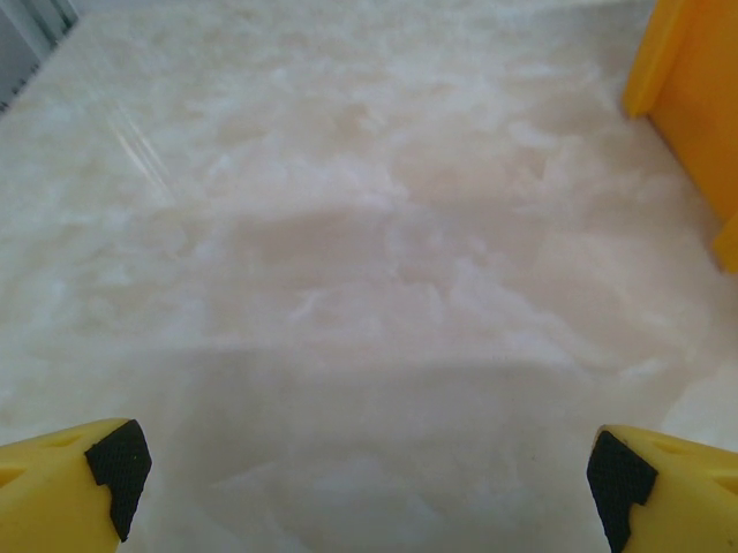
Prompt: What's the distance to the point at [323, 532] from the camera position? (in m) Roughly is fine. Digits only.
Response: 0.13

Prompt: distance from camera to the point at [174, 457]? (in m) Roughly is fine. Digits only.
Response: 0.15

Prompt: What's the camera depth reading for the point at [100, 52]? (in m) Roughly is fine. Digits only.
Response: 0.34

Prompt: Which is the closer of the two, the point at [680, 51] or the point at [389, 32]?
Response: point at [680, 51]

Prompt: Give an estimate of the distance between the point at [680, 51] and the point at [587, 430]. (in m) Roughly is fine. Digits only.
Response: 0.16

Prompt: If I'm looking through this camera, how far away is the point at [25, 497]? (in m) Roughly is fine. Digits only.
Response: 0.06

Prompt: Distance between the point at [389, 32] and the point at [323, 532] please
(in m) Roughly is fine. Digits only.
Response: 0.29

